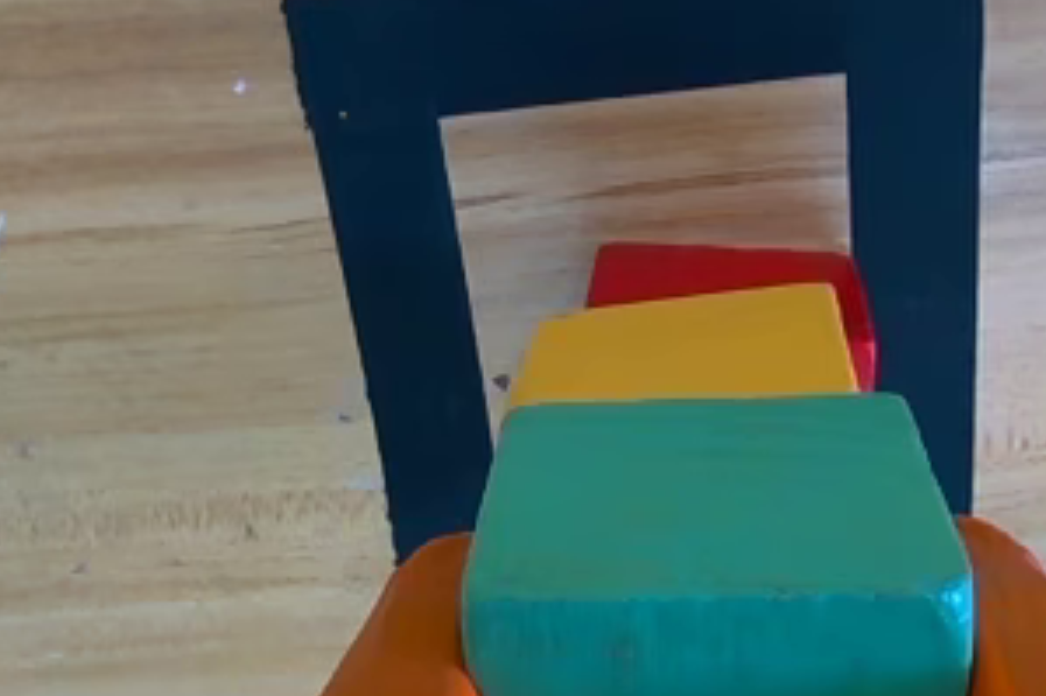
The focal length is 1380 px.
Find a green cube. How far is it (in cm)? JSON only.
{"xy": [711, 648], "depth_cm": 11.1}
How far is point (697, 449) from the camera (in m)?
0.128
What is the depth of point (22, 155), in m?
0.217
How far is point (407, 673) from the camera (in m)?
0.114
